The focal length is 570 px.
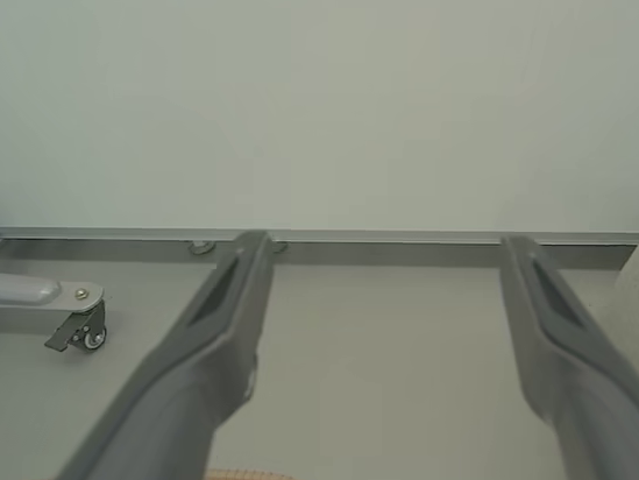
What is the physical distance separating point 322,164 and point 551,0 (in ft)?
1.004

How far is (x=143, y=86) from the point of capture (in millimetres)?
656

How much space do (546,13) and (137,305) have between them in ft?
2.039

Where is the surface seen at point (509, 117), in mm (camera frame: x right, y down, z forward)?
(206, -133, 599)

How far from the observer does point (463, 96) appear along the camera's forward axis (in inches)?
23.39

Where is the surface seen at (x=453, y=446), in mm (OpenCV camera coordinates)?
(135, 207, 578)

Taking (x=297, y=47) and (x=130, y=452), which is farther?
(x=297, y=47)

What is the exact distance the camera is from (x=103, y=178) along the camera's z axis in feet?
2.480

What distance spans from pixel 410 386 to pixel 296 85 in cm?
35.4

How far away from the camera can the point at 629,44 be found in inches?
20.75

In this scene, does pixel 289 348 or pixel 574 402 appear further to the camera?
pixel 289 348

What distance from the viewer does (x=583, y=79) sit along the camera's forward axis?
55.8 centimetres

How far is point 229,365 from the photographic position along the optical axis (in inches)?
3.41

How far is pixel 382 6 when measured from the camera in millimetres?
549

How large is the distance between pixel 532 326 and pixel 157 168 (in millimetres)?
692

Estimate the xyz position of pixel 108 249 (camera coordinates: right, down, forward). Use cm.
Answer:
(-32.1, 1.5, 90.5)

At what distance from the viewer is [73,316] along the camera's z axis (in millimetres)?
723

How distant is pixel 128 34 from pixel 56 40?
87 mm

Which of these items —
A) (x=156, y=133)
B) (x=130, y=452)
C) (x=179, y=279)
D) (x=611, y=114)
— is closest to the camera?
(x=130, y=452)

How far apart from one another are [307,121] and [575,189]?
1.051 feet

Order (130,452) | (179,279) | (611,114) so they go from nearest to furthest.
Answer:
(130,452)
(611,114)
(179,279)

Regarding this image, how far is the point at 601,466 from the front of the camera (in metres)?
0.065
